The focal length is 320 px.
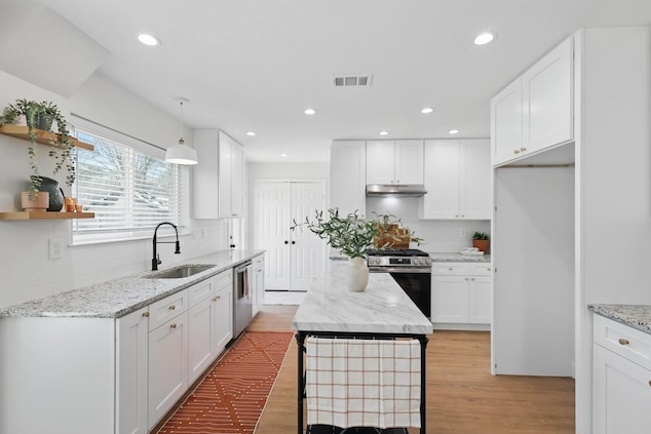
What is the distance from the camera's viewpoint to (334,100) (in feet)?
9.80

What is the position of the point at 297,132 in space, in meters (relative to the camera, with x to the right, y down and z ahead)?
(-0.37, -1.09, 4.18)

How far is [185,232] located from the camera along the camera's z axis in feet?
12.4

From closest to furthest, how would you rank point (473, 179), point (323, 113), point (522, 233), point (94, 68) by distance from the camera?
1. point (94, 68)
2. point (522, 233)
3. point (323, 113)
4. point (473, 179)

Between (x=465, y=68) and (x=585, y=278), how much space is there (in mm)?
1606

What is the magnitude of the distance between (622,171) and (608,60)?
2.13ft

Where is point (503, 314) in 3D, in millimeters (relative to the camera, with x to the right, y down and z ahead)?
(1592, 873, 2880)

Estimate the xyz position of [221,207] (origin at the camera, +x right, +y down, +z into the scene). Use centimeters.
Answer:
(-132, -12, 406)

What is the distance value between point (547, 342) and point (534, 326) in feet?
0.60

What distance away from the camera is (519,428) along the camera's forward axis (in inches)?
85.1

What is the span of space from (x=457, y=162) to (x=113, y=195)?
4.04 metres

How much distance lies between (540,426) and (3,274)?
3402 mm

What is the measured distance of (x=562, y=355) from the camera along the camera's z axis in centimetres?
287

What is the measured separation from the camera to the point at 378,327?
5.02ft

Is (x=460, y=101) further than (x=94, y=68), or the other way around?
(x=460, y=101)

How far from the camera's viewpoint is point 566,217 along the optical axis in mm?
2830

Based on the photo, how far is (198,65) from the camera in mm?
2307

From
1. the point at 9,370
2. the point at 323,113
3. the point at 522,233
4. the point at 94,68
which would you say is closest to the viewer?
the point at 9,370

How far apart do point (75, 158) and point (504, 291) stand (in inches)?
142

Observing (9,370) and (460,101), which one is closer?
(9,370)

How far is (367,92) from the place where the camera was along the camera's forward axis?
2.81m

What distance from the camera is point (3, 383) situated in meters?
1.66

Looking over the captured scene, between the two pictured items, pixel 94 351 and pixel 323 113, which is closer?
pixel 94 351
